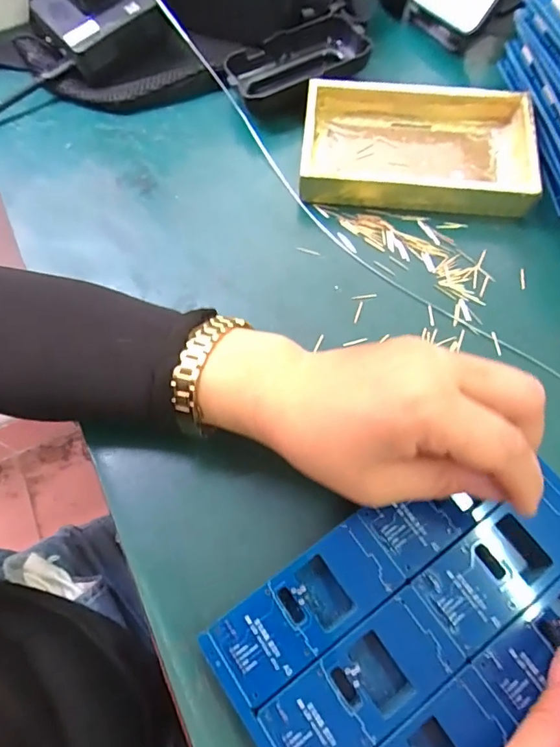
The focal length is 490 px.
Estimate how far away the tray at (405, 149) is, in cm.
34.2
